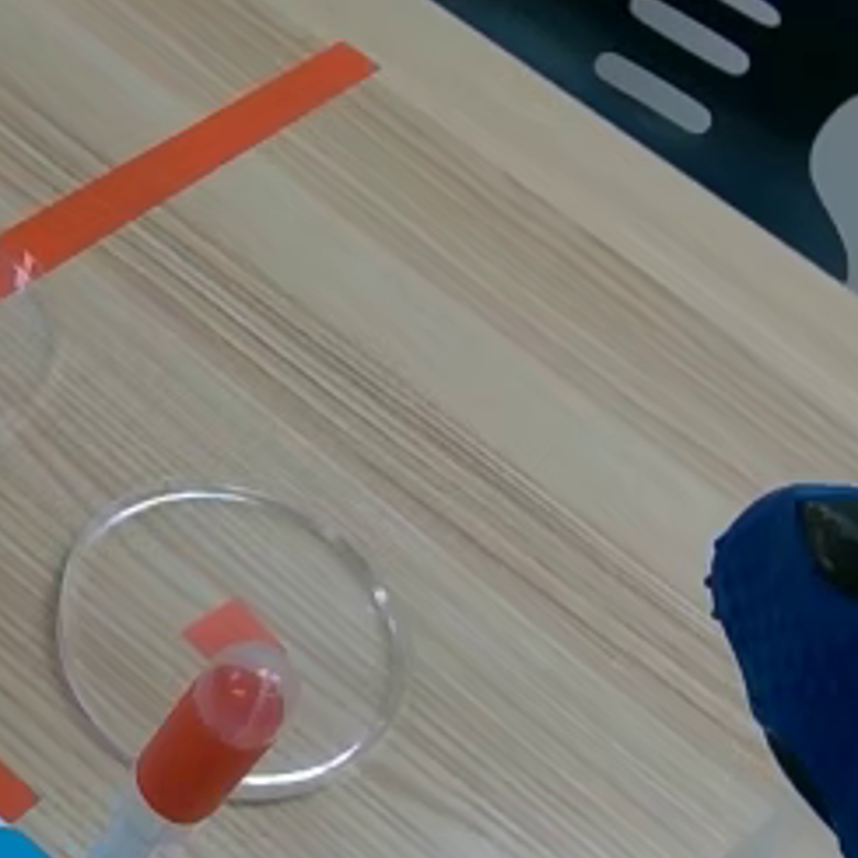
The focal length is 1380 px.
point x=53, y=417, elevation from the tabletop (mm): 0
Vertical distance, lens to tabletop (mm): 292
